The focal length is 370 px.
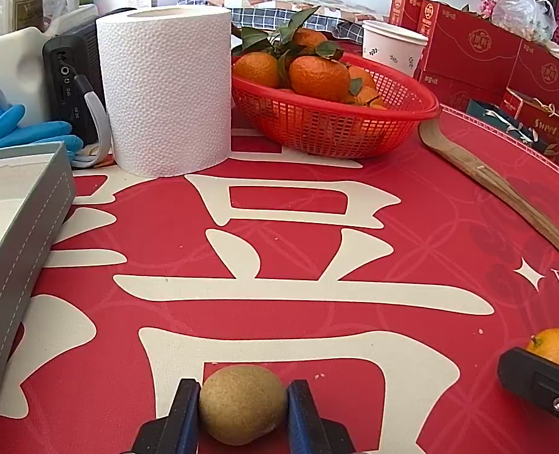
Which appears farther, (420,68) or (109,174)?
(420,68)

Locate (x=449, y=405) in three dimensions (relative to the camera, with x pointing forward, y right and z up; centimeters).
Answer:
(12.6, 7.1, -6.8)

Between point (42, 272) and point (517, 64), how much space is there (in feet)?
5.478

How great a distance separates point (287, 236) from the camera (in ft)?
0.624

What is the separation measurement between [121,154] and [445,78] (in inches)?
54.62

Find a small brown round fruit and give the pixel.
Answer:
(243,411)

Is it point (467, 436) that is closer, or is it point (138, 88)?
point (467, 436)

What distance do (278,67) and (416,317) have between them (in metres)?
0.183

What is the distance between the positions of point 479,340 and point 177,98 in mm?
193

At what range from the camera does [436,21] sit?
1.126 m

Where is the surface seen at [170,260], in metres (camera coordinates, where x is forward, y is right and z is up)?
(0.168, -0.051, -0.015)

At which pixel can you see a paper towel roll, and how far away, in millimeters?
[166,87], 181 millimeters

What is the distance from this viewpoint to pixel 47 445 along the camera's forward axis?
0.306ft

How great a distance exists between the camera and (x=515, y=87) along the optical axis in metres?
1.255

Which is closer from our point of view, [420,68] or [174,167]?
[174,167]

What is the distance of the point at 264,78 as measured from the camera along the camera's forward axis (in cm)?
24.2

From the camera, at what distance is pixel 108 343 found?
0.130m

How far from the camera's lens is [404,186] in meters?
0.248

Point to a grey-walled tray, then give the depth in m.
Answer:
[8, 273], 0.117 m

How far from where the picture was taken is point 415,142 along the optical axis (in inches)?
12.33
